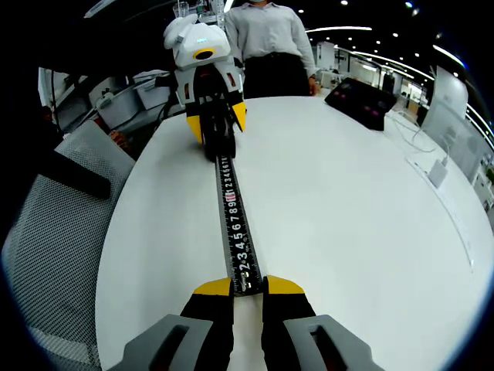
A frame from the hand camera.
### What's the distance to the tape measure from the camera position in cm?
11.9cm

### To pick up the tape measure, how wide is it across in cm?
2.5cm

